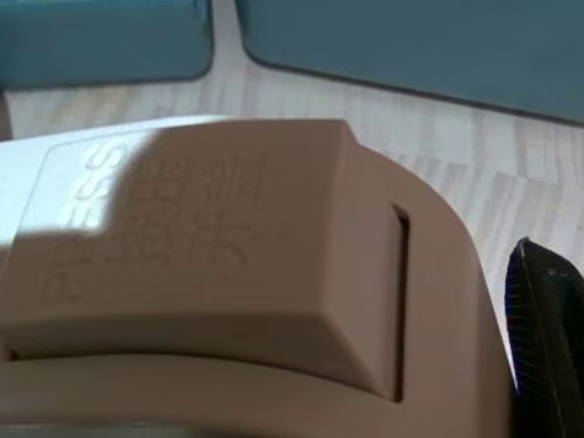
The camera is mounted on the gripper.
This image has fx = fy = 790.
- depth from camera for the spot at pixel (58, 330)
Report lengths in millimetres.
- approximately 74 mm
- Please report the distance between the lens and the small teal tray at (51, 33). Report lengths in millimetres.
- approximately 315 mm
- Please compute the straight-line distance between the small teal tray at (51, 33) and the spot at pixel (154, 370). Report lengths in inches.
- approximately 10.5 in
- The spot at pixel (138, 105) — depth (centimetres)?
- approximately 34.3 cm
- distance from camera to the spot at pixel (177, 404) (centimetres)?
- approximately 7.0 cm
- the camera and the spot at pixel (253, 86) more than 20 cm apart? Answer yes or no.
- yes
